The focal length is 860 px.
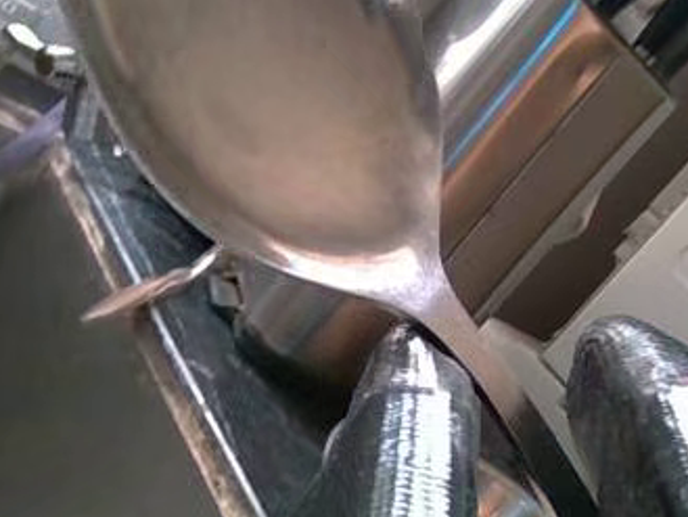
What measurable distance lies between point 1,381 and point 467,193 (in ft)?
0.83

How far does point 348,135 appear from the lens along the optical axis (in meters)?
0.13

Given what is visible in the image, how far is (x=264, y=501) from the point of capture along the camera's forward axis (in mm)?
324

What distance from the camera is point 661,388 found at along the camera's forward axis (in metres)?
0.07

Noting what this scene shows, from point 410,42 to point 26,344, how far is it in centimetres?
35.8

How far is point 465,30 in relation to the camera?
0.41 metres

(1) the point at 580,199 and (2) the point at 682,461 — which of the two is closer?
(2) the point at 682,461

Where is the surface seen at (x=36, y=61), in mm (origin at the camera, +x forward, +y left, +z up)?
(366, 125, 81)

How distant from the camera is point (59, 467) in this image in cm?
39.2

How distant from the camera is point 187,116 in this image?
0.12m

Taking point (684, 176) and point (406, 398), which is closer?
point (406, 398)

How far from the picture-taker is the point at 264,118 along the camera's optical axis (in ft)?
0.40

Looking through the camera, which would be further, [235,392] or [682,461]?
[235,392]

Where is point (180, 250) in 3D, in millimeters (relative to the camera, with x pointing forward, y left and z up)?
(477, 88, 4)

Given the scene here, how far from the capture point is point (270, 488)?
335 millimetres

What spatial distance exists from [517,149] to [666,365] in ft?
1.10

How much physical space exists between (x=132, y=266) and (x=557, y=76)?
225mm
